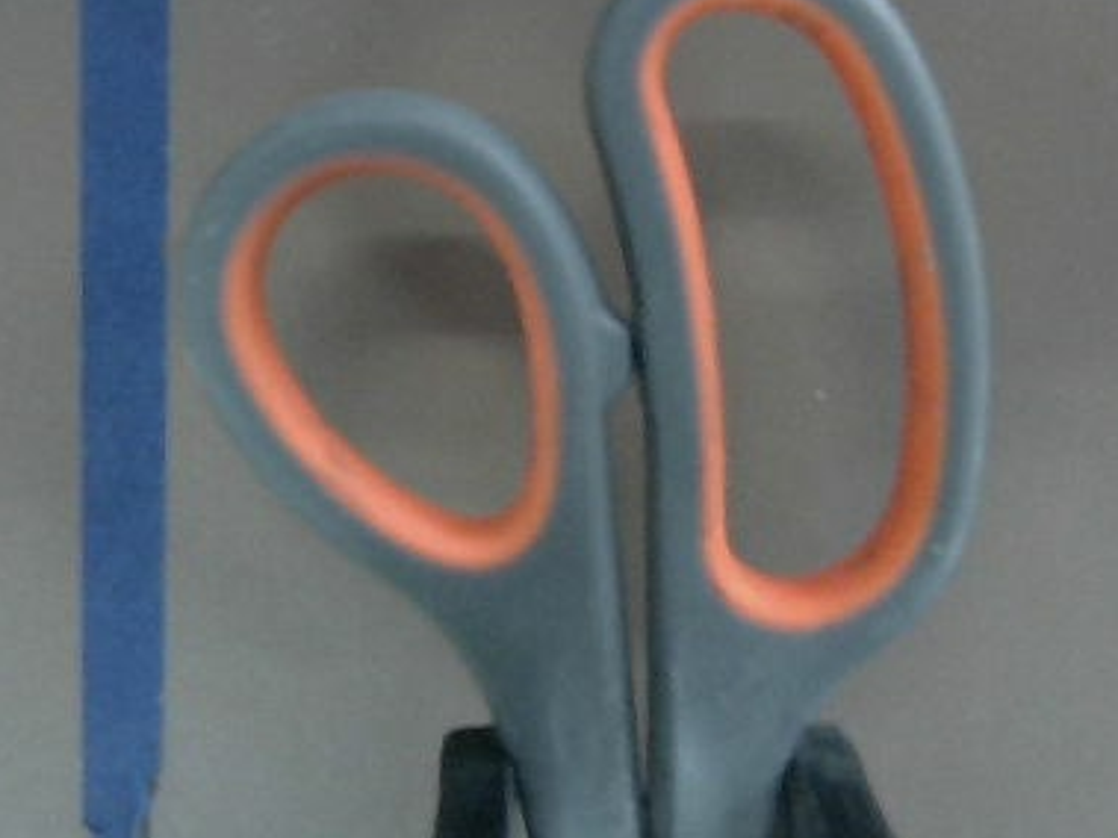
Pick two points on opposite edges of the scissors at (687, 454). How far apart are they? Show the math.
Physical span ≈ 7.3 cm
Opposite edges: (429, 610), (980, 279)
Span in pixels = √((980 − 429)² + (610 − 279)²) = 643 px
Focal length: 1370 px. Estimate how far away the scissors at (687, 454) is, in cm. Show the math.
Depth = focal length × physical span ÷ span in pixels = 1370 × 7.3 ÷ 643 = 15.6 cm
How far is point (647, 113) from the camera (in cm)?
14.9
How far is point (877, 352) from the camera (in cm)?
17.2
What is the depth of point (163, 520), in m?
0.17
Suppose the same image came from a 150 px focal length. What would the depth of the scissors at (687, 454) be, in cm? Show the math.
Depth = focal length × physical span ÷ span in pixels = 150 × 7.3 ÷ 643 = 1.7 cm
